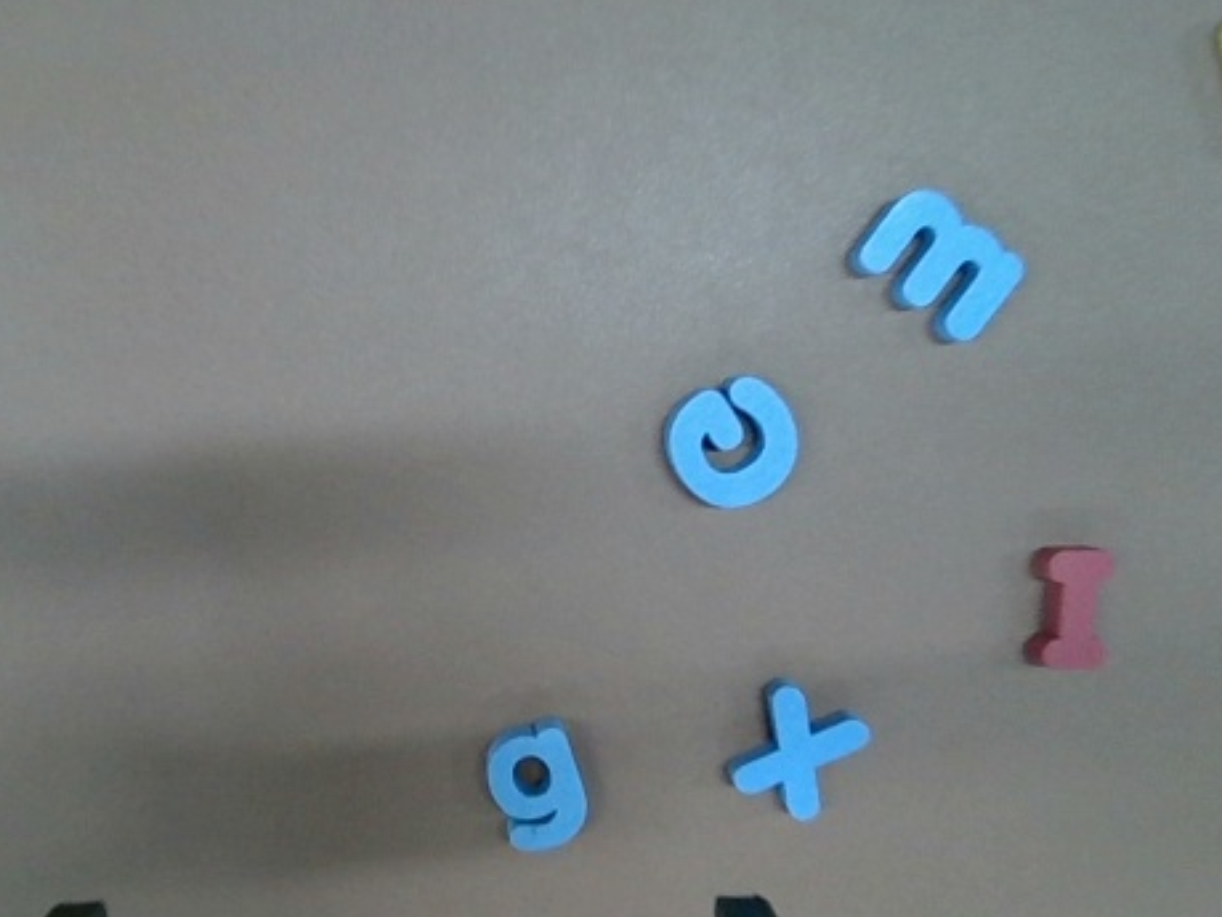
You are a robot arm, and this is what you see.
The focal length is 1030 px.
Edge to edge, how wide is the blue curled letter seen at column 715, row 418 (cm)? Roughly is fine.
Something like 3 cm.
